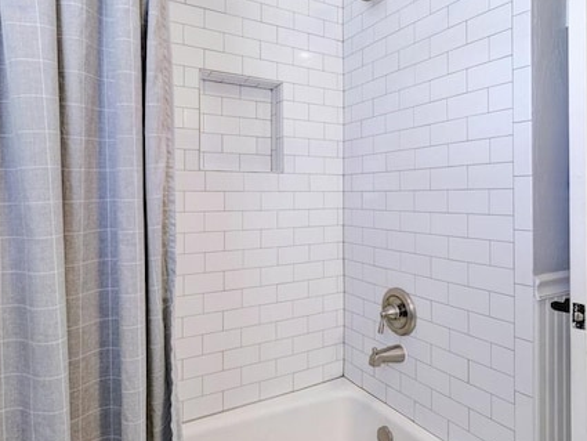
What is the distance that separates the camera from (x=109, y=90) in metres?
0.84

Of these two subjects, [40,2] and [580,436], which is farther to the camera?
[580,436]

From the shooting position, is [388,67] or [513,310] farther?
[388,67]

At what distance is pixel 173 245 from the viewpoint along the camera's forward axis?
0.94 metres

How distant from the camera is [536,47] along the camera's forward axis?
1097mm

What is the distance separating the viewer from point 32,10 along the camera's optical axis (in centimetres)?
73

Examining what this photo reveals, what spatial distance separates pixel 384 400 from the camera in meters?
1.68

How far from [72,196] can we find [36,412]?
402mm

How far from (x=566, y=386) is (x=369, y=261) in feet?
2.59

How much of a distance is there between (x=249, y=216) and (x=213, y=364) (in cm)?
60

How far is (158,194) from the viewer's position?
879 mm

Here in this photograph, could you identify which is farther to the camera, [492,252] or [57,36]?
[492,252]

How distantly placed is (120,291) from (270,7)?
4.40ft

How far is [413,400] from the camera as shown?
1539mm

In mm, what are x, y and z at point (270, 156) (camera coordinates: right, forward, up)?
(-102, 1778, 285)

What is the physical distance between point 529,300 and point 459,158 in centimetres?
49

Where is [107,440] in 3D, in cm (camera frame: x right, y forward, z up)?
(-40, 90, -47)

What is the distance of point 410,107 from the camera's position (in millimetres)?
1485

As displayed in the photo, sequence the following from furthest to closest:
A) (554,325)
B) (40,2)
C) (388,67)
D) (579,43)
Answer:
(388,67) → (554,325) → (579,43) → (40,2)

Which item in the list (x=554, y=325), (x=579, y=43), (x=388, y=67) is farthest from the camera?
(x=388, y=67)

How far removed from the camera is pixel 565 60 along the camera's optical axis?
1191 millimetres

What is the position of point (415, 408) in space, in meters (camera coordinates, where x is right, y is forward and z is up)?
(0.46, 1.54, -0.70)

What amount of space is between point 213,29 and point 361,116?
2.30ft
